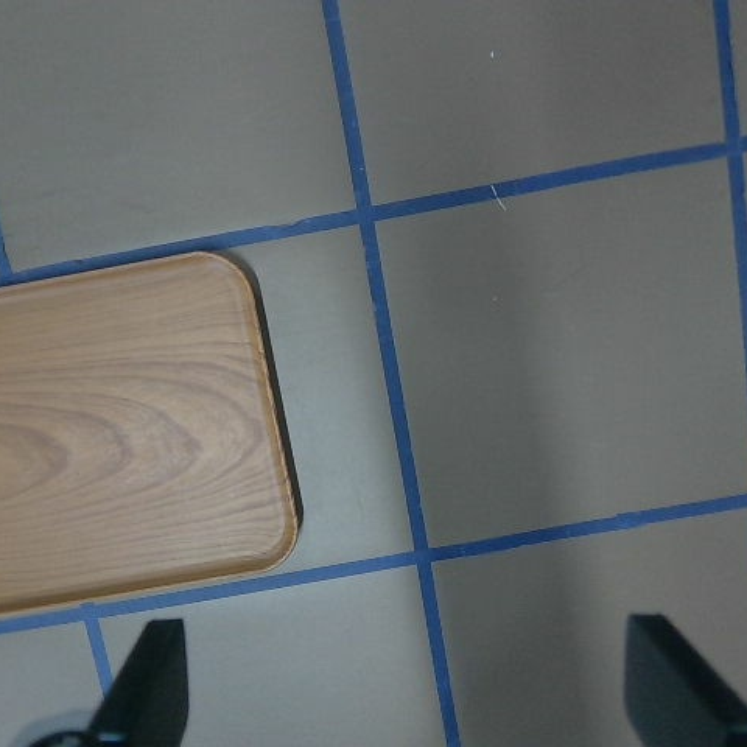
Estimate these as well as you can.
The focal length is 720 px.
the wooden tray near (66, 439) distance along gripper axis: 335 mm
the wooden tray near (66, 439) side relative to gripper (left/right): left
